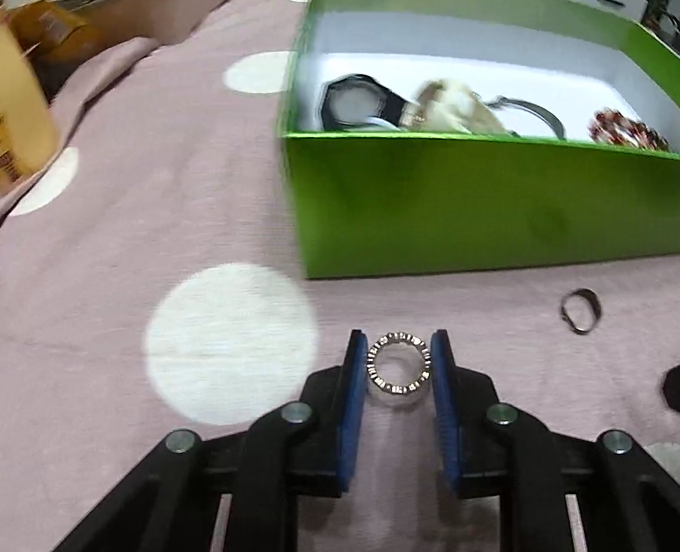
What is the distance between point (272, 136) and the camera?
0.209 meters

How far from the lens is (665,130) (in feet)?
0.662

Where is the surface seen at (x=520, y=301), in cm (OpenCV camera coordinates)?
(7.6, 1.2, 15.0)

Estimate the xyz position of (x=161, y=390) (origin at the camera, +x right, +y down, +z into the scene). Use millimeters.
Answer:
(-70, 45, 133)

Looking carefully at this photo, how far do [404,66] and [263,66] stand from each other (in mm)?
107

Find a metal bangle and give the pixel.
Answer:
(530, 108)

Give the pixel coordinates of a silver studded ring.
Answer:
(397, 371)

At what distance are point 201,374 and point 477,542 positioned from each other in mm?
116

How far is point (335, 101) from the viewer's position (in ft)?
0.614

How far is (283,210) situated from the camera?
17.9cm

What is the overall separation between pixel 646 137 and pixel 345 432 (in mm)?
293

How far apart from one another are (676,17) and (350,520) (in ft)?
10.476

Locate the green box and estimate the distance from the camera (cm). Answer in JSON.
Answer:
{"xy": [521, 204], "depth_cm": 11.9}

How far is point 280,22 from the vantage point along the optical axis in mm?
309

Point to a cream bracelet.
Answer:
(452,104)

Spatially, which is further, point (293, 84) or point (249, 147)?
point (249, 147)

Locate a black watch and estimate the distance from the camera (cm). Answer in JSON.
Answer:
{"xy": [357, 101], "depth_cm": 19.1}

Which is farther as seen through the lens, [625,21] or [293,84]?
[625,21]

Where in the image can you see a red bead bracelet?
(624, 133)

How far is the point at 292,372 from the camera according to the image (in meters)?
0.138

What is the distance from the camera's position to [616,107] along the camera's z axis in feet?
0.775

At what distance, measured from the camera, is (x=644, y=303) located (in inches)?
5.70

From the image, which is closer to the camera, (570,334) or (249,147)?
(570,334)
